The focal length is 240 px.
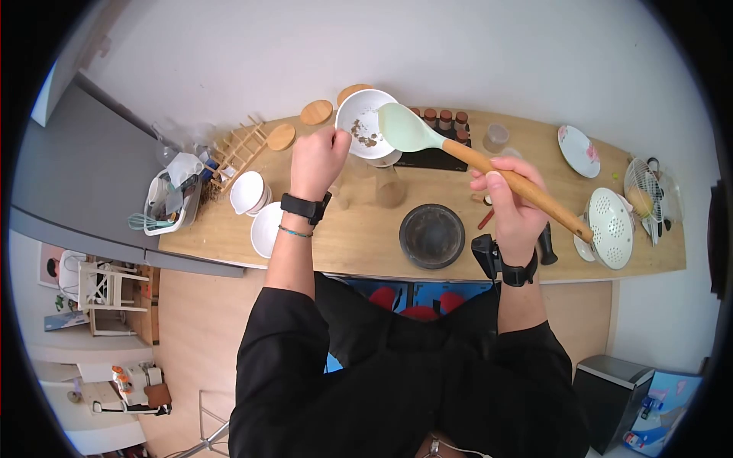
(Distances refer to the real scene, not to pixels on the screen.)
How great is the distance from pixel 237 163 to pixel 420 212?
0.69m

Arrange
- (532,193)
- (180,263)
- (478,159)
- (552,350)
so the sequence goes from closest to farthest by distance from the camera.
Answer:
(532,193), (478,159), (552,350), (180,263)

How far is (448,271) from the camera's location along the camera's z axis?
541 mm

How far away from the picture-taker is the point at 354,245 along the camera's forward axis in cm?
59.0

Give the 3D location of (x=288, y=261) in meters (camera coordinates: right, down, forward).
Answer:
(-0.112, 0.030, 0.314)

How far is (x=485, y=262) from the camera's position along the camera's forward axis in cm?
29.0

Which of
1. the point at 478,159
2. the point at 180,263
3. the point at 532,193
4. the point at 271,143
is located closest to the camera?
the point at 532,193

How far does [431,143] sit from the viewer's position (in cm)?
25.1

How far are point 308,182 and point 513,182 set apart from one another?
0.813ft

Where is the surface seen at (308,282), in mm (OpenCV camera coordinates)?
(-93, 65, 346)

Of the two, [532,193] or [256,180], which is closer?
[532,193]

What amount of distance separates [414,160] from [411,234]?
21.4cm

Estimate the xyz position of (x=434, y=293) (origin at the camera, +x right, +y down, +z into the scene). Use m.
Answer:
(0.312, 0.256, 1.075)

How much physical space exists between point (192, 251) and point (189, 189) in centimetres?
22.8

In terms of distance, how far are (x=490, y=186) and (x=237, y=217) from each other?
2.416ft

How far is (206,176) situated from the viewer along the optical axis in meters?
0.76

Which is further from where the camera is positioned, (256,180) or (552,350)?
(256,180)

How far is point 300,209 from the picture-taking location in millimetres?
301

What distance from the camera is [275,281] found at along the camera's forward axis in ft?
1.04

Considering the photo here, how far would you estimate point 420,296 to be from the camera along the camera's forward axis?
1107mm

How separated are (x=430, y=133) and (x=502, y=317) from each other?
0.938 feet

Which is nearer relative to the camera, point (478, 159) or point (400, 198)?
point (478, 159)

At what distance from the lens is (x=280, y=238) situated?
12.60 inches
